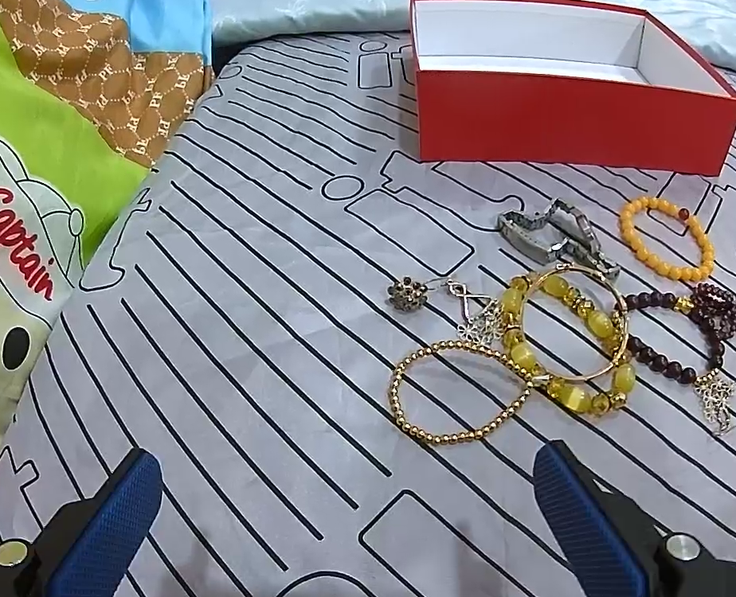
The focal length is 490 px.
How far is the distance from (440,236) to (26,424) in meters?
0.247

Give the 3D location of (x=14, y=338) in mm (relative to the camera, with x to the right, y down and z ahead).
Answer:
(-200, 22, 225)

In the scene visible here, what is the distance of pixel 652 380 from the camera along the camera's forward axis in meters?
0.201

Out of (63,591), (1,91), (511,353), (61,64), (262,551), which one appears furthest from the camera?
(61,64)

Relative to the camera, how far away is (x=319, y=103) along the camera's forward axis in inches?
14.48

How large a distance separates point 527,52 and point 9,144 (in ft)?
1.405

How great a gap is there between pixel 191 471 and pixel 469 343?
0.136m

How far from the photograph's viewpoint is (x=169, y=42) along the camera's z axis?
0.437 metres

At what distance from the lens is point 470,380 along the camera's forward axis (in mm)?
211

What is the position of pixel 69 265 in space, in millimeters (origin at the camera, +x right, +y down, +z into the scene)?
(-205, -24, 293)

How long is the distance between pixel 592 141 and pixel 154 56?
428mm

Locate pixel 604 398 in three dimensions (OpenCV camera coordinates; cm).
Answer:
(10.3, 4.3, 19.3)

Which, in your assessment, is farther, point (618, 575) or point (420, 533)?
point (420, 533)

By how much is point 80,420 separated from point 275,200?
17.1cm

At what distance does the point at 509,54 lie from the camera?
1.324 feet

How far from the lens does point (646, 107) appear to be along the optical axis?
252 millimetres

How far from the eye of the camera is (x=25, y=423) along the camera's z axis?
206 mm

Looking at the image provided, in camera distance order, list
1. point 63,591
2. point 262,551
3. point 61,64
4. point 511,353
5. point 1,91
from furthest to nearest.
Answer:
point 61,64 > point 1,91 > point 511,353 > point 262,551 > point 63,591

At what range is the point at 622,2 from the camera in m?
0.433

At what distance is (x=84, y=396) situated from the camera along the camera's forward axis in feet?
0.708

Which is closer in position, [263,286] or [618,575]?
[618,575]

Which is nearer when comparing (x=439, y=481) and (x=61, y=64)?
(x=439, y=481)

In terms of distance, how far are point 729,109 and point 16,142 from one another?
1.513 ft
